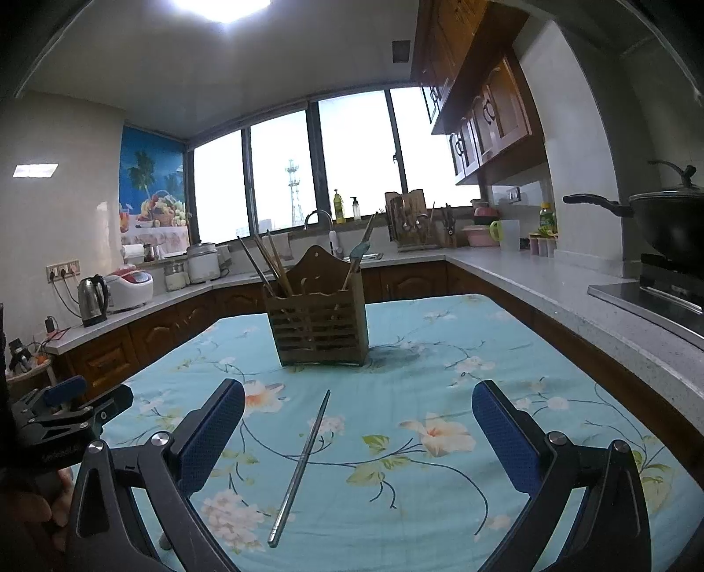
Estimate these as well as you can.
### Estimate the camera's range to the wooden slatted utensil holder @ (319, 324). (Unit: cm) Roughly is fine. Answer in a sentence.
The wooden slatted utensil holder @ (319, 324) has a depth from the camera of 40 cm.

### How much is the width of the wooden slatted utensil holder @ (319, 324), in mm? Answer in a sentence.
In reality, the wooden slatted utensil holder @ (319, 324) is 154 mm wide.

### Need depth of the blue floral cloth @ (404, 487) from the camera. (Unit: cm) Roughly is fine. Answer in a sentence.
The distance from the camera to the blue floral cloth @ (404, 487) is 17 cm.

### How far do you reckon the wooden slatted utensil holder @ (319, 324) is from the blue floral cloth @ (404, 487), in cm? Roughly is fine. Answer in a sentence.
The straight-line distance between the wooden slatted utensil holder @ (319, 324) and the blue floral cloth @ (404, 487) is 27 cm.

